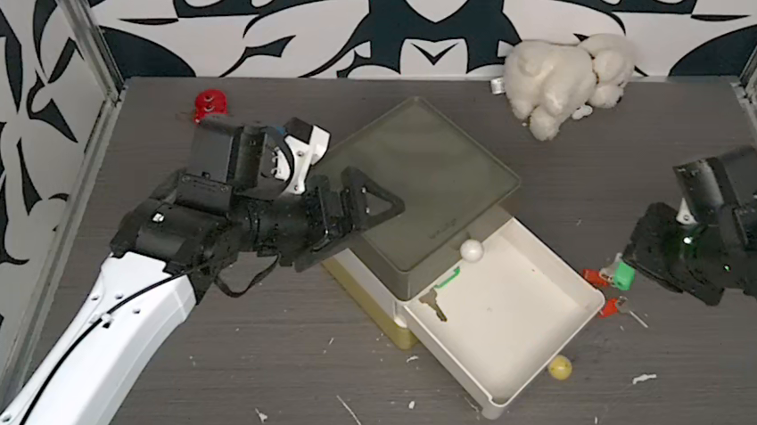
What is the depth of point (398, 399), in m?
0.870
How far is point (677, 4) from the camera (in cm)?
115.6
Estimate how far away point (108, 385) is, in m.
0.454
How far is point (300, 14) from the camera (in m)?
1.149
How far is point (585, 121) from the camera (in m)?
1.170
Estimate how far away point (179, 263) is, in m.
0.511
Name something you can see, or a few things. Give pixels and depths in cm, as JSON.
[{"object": "white plush toy", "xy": [546, 83], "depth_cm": 110.5}]
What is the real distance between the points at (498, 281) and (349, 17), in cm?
53.0
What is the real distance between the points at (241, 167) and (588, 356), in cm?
56.5
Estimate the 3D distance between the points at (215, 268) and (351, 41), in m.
0.713
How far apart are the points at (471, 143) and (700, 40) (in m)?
0.577
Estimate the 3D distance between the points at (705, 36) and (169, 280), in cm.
103.8
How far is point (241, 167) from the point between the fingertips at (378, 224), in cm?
19.3
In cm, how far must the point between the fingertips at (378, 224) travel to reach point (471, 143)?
19.7
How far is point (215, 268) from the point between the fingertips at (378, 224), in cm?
22.4
